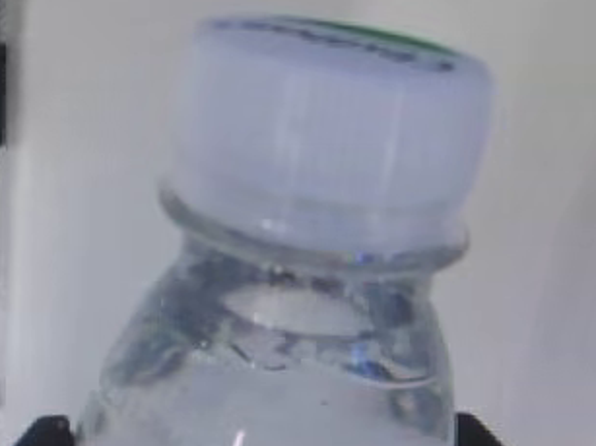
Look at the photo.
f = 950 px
Q1. Along the viewing direction, how far away is pixel (121, 165), in cm? Return JSON.
A1. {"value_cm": 27.6}

Q2. I'd like the distance from the camera to pixel (66, 140). Measure in cm. Return JSON.
A2. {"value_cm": 27.4}

Q3. How far away from the viewer does pixel (527, 365) sit, in cm? Return JSON.
A3. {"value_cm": 28.9}

Q4. Pixel (66, 140) to pixel (513, 210), how far, in cm? Return JSON.
A4. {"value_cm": 13.2}

Q5. Can you estimate how far pixel (70, 18) is from pixel (527, 365), in cm? Return JSON.
A5. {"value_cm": 16.8}

Q6. How far is pixel (513, 210) from me, looking through this camera, in cm? Return JSON.
A6. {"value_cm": 28.2}

Q7. What's the distance from my viewpoint to pixel (84, 398), in cm? Return JSON.
A7. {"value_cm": 28.6}

